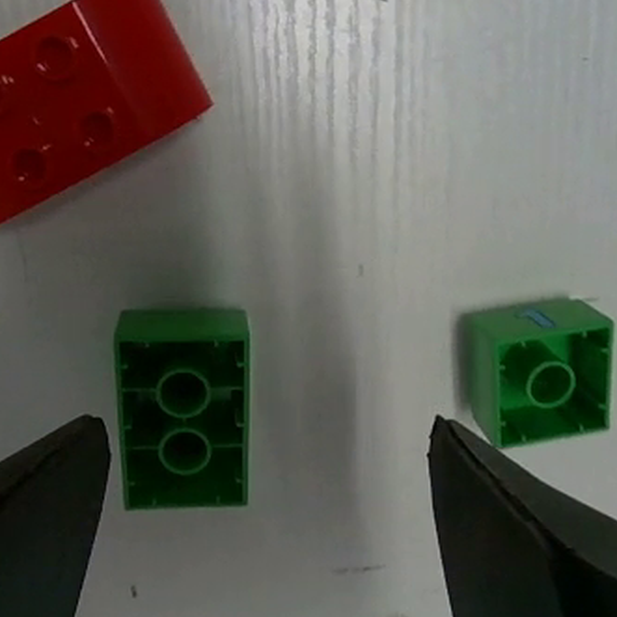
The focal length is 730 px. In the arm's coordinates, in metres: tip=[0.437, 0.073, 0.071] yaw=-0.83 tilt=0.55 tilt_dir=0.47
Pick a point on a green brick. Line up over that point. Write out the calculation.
Green brick: pixel (181, 360)
Where the gripper would land: (250, 376)
Error right in the picture ~ -0.016 m
Error up in the picture ~ 0.005 m
Picture right, in the arm's axes = (cos(yaw), sin(yaw)) = (cos(-0.83), sin(-0.83)) = (0.675, -0.738)
Picture up, in the arm's axes = (-sin(yaw), cos(yaw)) = (0.738, 0.675)
Move = error right * picture right + error up * picture up = -0.016 * (0.675, -0.738) + 0.005 * (0.738, 0.675) = (-0.007, 0.015) m
New position = tip + move = (0.437, 0.073) + (-0.007, 0.015) = (0.430, 0.088) m
Distance to move = sqrt((-0.007)**2 + 0.015**2) = 0.017 m
Already lined up (within 0.02 m)? 0.017 < 0.02, so yes
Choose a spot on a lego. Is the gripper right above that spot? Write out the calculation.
Lego: pixel (92, 82)
Where the gripper would land: (250, 376)
Error right in the picture ~ -0.032 m
Error up in the picture ~ 0.067 m
Picture right, in the arm's axes = (cos(yaw), sin(yaw)) = (cos(-0.83), sin(-0.83)) = (0.675, -0.738)
Picture up, in the arm's axes = (-sin(yaw), cos(yaw)) = (0.738, 0.675)
Move = error right * picture right + error up * picture up = -0.032 * (0.675, -0.738) + 0.067 * (0.738, 0.675) = (0.028, 0.069) m
New position = tip + move = (0.437, 0.073) + (0.028, 0.069) = (0.465, 0.142) m
Distance to move = sqrt(0.028**2 + 0.069**2) = 0.074 m
Lined up (within 0.02 m)? 0.074 >= 0.02, so no
